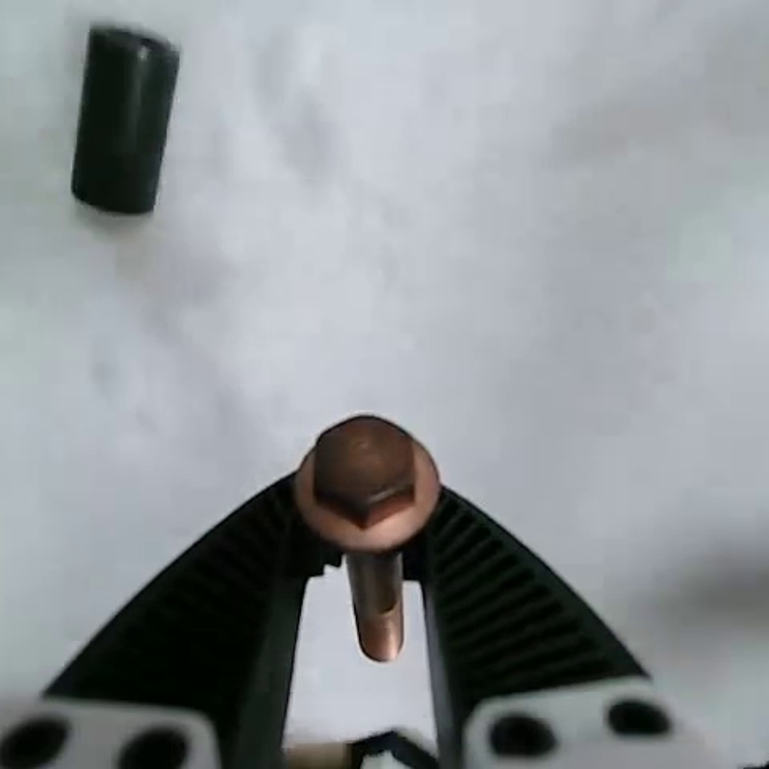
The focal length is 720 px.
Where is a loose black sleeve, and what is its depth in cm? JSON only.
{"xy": [127, 117], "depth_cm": 14.9}
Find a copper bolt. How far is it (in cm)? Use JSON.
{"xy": [370, 510], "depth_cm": 10.7}
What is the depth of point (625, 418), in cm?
20.2
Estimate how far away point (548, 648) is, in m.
0.09
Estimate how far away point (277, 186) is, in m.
0.17
